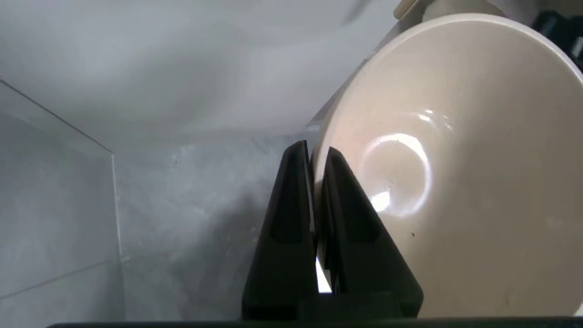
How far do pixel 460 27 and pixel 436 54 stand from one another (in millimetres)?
17

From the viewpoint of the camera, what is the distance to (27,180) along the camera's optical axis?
14.51 inches

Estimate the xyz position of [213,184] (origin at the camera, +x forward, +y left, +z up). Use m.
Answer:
(0.733, 0.189, -0.040)

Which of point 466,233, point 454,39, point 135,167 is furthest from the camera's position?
point 135,167

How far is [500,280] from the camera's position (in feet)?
0.49

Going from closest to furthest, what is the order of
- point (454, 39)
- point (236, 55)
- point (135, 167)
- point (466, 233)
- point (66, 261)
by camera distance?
point (454, 39) < point (466, 233) < point (236, 55) < point (66, 261) < point (135, 167)

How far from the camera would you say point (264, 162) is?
2.539 ft

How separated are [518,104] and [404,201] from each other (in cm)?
7.6

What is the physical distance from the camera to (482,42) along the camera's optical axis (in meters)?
0.13

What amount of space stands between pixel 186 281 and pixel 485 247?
2.180ft

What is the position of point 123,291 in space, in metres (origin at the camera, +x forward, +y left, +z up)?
(0.648, 0.367, -0.271)

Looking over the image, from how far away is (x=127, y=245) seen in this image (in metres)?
0.66

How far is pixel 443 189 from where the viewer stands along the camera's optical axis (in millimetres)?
176

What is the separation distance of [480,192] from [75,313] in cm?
57.1

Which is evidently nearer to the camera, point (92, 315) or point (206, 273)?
point (92, 315)

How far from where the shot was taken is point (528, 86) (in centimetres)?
13.7

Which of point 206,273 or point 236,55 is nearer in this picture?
point 236,55

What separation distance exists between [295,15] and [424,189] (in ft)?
0.63

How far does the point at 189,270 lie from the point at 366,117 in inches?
25.86

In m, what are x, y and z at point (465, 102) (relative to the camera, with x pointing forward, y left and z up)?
(0.159, -0.095, 0.036)

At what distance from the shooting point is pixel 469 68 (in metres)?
0.14

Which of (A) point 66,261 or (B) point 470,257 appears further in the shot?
(A) point 66,261

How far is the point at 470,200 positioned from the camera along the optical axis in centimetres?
17.0
